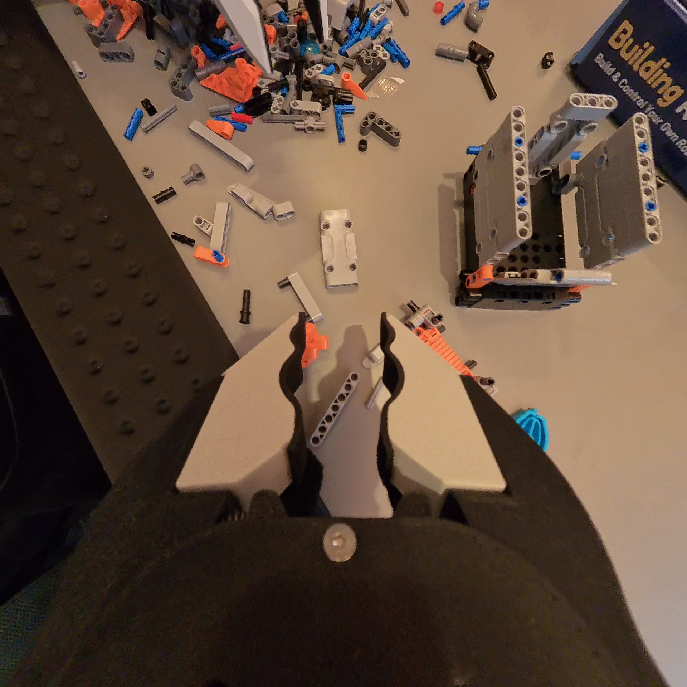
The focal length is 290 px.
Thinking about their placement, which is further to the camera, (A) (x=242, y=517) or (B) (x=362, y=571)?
(A) (x=242, y=517)

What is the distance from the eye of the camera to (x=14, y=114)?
0.642 ft

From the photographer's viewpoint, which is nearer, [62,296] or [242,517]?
[242,517]

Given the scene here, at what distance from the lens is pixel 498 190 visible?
6.18 inches

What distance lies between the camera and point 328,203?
0.217m

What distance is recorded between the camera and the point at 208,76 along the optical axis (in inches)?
8.64

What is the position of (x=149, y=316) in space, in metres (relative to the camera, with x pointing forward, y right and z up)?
(0.182, -0.122, 0.017)

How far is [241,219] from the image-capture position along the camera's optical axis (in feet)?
0.699

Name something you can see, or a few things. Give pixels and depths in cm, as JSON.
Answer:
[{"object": "orange plastic connector", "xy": [314, 345], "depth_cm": 18.8}]

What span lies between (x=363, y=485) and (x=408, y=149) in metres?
0.251

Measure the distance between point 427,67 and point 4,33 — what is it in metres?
0.310

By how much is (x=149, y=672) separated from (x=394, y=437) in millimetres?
55

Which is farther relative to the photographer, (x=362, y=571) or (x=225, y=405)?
(x=225, y=405)

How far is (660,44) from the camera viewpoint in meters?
0.188

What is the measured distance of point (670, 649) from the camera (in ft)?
0.597

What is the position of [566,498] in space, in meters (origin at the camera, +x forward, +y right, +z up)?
(0.060, 0.046, -0.032)

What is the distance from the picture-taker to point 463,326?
208 mm

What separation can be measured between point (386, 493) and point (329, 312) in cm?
12.8
